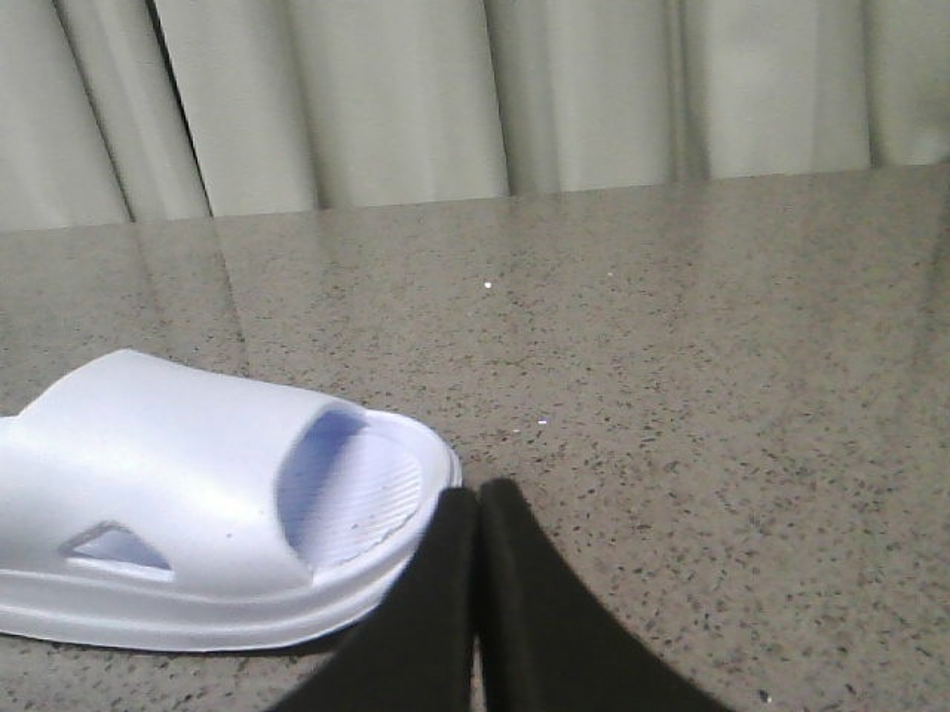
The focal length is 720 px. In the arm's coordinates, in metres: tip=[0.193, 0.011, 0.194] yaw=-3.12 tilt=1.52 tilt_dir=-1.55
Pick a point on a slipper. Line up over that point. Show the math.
Slipper: pixel (189, 511)
Spot straight below the gripper: below the image
Offset right in the image ≈ -0.082 m
Offset up in the image ≈ 0.067 m
Image right, in the arm's axes = (cos(yaw), sin(yaw)) = (cos(-3.12), sin(-3.12)) = (-1.000, -0.022)
Image up, in the arm's axes = (-sin(yaw), cos(yaw)) = (0.022, -1.000)
Move = offset right × image right + offset up × image up = -0.082 × (-1.000, -0.022) + 0.067 × (0.022, -1.000) = (0.083, -0.065) m
Goal = tip + move = (0.193, 0.011) + (0.083, -0.065) = (0.276, -0.054) m
Length of the move = √(0.083² + (-0.065)²) = 0.105 m
Already lined up (within 0.02 m)? 0.105 ≥ 0.02, so no
